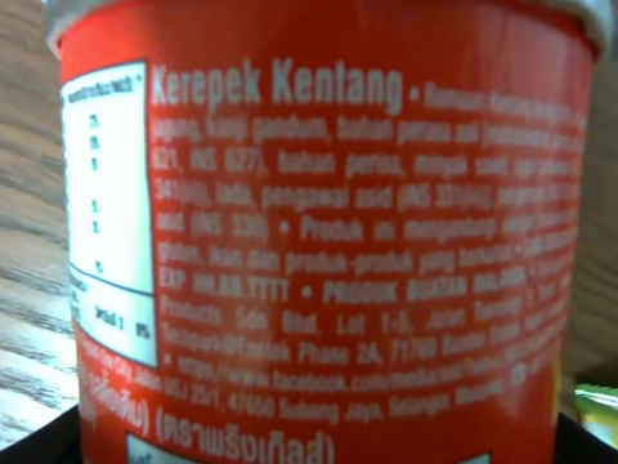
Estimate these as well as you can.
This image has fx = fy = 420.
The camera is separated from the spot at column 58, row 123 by 11.0 cm.
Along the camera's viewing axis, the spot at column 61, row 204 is 11.2 cm out.
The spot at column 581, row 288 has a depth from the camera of 13.9 cm.
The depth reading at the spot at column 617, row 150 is 13.4 cm.
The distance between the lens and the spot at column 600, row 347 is 14.3 cm.
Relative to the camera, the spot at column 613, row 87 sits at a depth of 13.1 cm.
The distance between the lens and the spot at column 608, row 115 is 13.2 cm.
